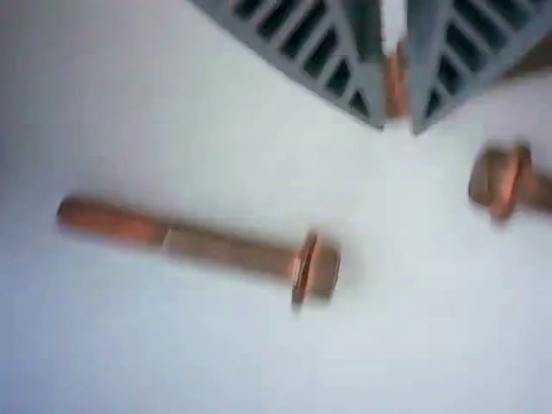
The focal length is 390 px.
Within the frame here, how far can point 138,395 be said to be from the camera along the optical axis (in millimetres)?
188

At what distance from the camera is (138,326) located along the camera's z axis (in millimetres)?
210
